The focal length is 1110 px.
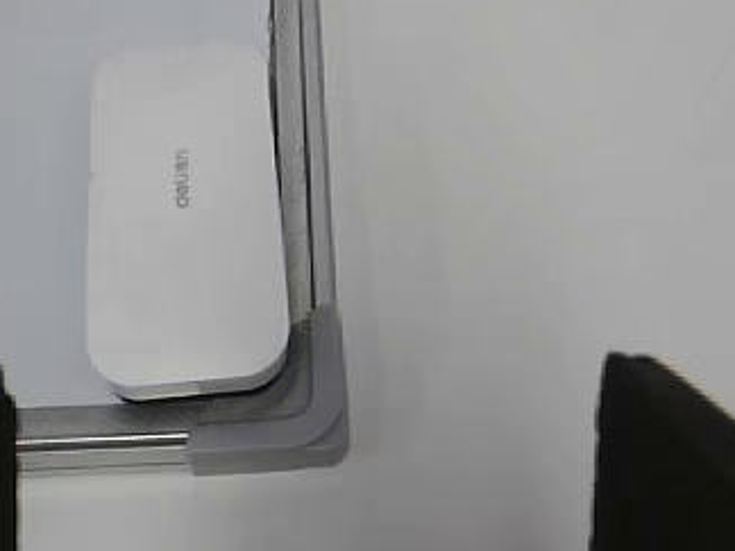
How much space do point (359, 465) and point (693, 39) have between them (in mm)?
217

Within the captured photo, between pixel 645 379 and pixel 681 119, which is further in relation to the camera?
pixel 681 119

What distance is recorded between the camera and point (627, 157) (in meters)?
0.403

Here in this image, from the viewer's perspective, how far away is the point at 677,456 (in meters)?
0.100

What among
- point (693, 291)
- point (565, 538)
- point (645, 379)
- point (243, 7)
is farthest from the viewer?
point (243, 7)

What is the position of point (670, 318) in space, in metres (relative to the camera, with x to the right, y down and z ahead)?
(0.098, 0.014, 0.369)

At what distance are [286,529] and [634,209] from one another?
16.3 centimetres

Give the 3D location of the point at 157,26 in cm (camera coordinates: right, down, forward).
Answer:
(-8.2, -9.7, 42.5)

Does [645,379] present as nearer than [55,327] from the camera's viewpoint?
Yes

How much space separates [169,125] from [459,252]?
0.368 ft

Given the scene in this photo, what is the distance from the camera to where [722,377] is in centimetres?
35.8

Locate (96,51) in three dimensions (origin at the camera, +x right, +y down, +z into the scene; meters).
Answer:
(-0.105, -0.087, 0.421)

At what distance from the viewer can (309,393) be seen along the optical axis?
1.111ft

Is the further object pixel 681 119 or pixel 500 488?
pixel 681 119

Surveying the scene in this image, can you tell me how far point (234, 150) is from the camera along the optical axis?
385 millimetres

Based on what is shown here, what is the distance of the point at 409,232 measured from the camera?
0.385 meters

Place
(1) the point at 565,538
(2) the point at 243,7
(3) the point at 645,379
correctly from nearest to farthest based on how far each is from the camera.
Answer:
1. (3) the point at 645,379
2. (1) the point at 565,538
3. (2) the point at 243,7

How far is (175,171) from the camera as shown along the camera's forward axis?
0.379 meters

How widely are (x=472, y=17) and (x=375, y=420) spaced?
0.583 feet

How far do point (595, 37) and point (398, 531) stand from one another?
212 millimetres

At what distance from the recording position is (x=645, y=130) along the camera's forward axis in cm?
41.0

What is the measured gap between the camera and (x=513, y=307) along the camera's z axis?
1.214 feet

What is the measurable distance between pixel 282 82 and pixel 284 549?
0.171 meters
